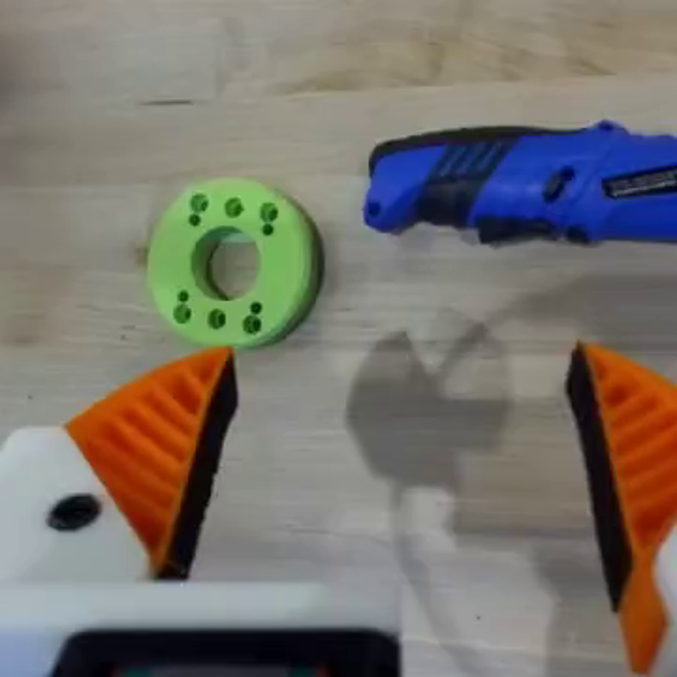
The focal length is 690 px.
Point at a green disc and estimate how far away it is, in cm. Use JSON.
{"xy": [228, 207], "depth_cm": 35.4}
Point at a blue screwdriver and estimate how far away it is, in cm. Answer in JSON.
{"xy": [595, 185], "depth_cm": 27.8}
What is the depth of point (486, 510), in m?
0.341
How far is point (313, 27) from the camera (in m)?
0.366
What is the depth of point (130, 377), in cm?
37.9
